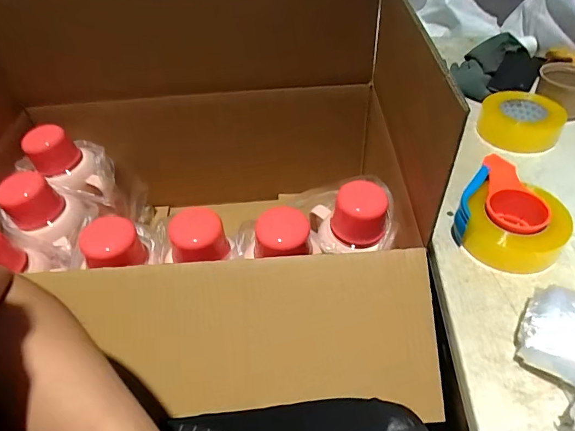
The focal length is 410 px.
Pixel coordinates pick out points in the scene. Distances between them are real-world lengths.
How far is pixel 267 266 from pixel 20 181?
1.489ft

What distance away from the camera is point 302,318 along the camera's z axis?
50.3cm

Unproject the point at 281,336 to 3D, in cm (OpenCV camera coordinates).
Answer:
(-0.7, 14.6, 50.8)

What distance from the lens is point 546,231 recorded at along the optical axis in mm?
528

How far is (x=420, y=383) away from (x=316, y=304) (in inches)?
6.02

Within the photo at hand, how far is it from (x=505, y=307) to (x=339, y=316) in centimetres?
20.3

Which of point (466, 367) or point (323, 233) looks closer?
point (466, 367)

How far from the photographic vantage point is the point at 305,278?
0.490 metres

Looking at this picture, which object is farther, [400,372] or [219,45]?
[219,45]

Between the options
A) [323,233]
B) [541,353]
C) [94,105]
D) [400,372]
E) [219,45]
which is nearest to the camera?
[541,353]

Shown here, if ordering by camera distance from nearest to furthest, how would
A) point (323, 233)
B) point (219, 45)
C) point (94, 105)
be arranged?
1. point (323, 233)
2. point (94, 105)
3. point (219, 45)

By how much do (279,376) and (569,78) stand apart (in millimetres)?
745

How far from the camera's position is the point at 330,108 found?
31.97 inches

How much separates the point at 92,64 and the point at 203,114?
0.367m

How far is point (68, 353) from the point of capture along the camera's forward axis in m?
0.320

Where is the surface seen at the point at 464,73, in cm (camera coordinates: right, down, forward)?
(39.6, -31.7, 90.7)

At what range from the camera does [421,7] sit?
1.134 metres

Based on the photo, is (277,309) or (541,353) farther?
(277,309)

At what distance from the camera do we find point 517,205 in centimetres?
54.9

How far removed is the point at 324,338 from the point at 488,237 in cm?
26.3

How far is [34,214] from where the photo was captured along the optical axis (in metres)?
0.689

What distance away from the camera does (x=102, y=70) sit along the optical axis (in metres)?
0.972

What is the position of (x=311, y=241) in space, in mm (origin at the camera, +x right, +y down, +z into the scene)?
(38, 40, 642)
